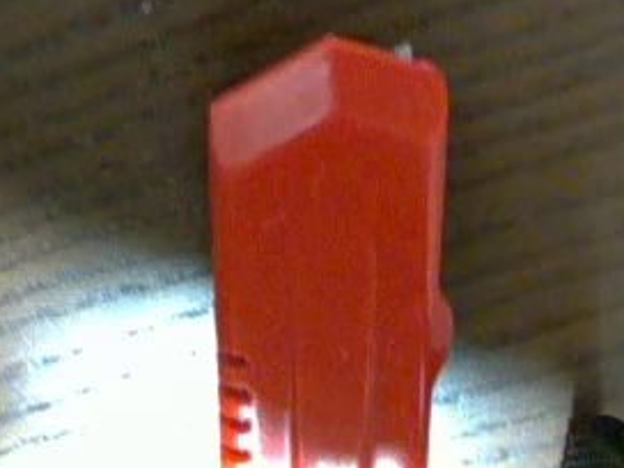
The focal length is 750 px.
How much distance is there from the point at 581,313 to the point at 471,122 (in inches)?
1.11

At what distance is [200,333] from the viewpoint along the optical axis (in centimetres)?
9.2

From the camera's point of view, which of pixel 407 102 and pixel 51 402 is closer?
pixel 407 102

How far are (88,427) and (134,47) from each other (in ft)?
0.167

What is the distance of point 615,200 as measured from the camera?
0.286 feet

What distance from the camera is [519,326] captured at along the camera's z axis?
0.093m

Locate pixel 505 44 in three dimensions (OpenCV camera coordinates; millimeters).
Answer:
(20, -20, 79)

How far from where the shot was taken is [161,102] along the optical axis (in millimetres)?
80

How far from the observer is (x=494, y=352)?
95 millimetres

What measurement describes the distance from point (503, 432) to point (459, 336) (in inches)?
0.63

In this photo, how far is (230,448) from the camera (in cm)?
8.6

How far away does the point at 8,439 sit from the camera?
0.320 feet

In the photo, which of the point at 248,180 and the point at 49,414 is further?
the point at 49,414

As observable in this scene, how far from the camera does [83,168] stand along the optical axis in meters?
0.083

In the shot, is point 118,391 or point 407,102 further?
point 118,391

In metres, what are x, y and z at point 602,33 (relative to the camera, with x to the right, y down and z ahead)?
(0.030, -0.021, 0.079)

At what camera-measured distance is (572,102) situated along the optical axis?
8.2 cm

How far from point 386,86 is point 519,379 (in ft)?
0.147

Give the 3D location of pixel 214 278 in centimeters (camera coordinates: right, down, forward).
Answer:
(-1.1, 0.5, 8.0)
